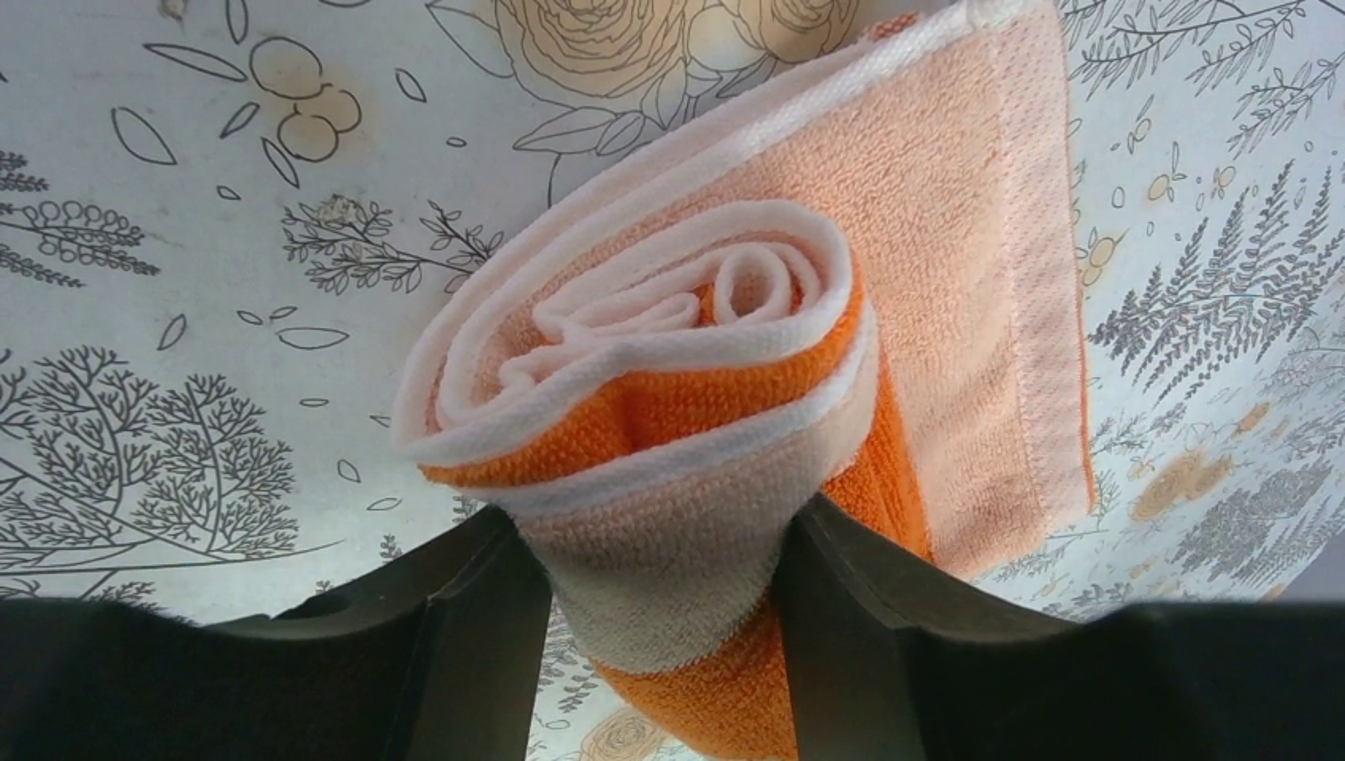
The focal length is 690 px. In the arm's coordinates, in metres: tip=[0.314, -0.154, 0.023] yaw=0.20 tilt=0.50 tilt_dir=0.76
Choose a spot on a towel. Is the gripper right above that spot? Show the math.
Towel: pixel (773, 325)
Spot straight below the gripper: (663, 477)
Error right in the picture ≈ 0.010 m
Error up in the picture ≈ 0.046 m
Picture right, in the arm's axes = (cos(yaw), sin(yaw)) = (cos(0.20), sin(0.20)) = (0.980, 0.199)
Picture up, in the arm's axes = (-sin(yaw), cos(yaw)) = (-0.199, 0.980)
Move = error right × picture right + error up × picture up = 0.010 × (0.980, 0.199) + 0.046 × (-0.199, 0.980) = (0.001, 0.047) m
Goal = tip + move = (0.314, -0.154) + (0.001, 0.047) = (0.315, -0.107) m
Length of the move = √(0.001² + 0.047²) = 0.047 m
Lined up (within 0.02 m)? 0.047 ≥ 0.02, so no
